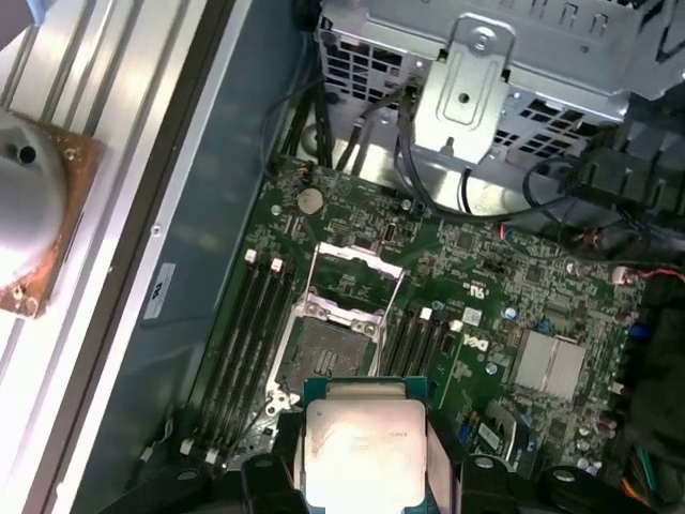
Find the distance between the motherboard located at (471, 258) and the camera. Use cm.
32.7 centimetres
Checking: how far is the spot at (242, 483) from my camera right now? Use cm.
10.3 centimetres
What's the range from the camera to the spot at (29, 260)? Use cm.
33.3 centimetres
